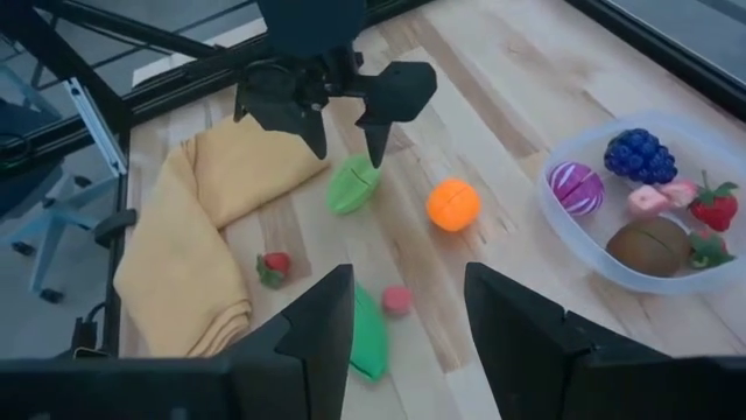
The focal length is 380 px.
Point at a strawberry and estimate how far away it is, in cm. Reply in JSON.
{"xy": [713, 208], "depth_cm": 33.5}
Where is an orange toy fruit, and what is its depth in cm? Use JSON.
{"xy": [455, 204], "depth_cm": 37.3}
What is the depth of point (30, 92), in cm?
154.6
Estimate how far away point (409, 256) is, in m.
0.402
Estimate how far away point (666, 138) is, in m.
0.373
